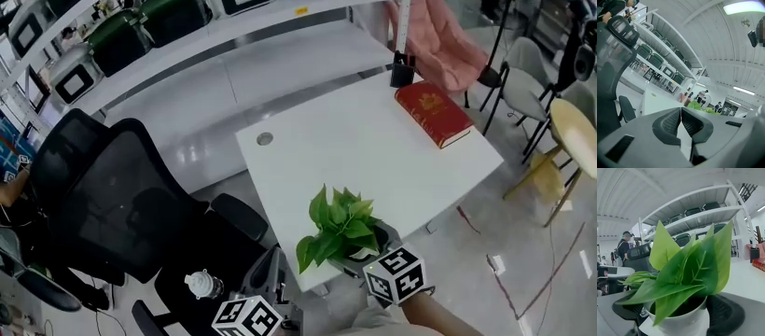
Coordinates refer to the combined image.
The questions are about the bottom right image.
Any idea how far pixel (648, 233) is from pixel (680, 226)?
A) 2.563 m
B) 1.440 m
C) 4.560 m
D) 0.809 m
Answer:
D
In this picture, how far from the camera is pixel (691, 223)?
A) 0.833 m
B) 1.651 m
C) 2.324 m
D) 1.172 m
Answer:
D
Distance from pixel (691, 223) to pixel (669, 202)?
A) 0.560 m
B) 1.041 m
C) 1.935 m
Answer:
A
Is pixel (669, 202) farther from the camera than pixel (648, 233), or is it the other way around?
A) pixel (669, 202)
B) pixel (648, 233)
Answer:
B
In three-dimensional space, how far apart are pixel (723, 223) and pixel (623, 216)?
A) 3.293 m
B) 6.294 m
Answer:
A
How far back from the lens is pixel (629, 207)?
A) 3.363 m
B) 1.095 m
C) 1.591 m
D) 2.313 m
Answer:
C
